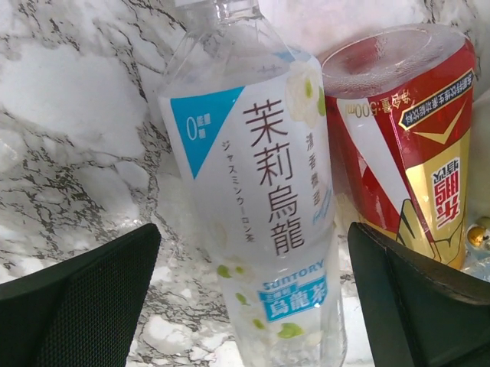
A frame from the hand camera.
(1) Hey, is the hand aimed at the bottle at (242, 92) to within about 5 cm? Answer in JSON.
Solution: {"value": false}
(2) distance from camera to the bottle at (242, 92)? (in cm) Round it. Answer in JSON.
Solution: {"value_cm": 10}
